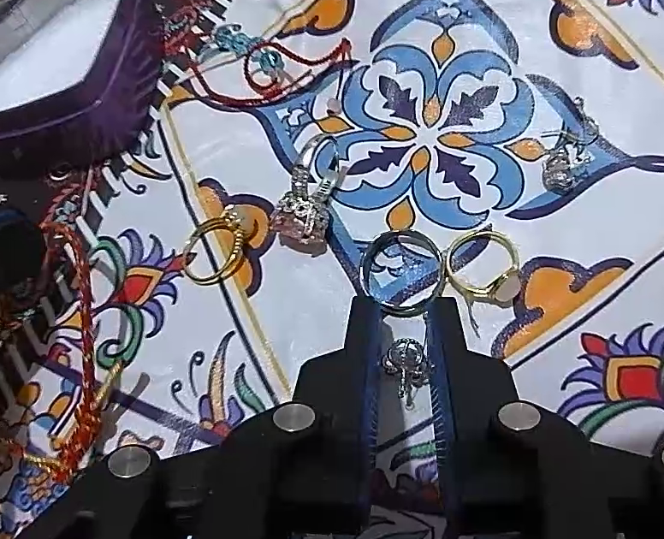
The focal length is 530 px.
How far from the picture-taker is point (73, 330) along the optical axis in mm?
149

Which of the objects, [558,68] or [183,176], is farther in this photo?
[183,176]

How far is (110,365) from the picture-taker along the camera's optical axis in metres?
0.140

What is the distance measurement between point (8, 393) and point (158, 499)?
0.103 m

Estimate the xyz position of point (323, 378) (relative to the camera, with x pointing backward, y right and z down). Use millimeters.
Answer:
(-96, -2, 20)

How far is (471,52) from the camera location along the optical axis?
153 mm

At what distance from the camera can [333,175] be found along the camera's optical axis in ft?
0.509

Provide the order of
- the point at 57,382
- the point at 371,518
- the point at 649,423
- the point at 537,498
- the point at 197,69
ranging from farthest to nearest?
the point at 197,69 > the point at 57,382 > the point at 371,518 > the point at 649,423 > the point at 537,498

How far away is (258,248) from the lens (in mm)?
149

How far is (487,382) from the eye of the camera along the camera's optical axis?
0.300 feet

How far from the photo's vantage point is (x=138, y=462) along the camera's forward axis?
0.073 meters

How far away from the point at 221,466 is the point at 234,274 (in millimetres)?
80

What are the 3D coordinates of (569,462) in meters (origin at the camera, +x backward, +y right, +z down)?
(-0.068, 0.033, 0.029)

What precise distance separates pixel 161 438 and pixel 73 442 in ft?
0.091

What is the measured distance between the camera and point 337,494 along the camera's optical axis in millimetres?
72

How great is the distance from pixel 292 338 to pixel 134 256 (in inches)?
2.31

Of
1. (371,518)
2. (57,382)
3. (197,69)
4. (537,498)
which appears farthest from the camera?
(197,69)

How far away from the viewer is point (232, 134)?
16.8cm

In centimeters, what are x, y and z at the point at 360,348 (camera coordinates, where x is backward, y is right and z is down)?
(-10.4, 0.5, 1.6)

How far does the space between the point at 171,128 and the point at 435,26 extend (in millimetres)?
97

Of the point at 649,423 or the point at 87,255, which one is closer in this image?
the point at 649,423

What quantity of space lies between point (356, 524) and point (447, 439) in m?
0.021

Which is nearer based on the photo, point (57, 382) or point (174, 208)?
point (57, 382)
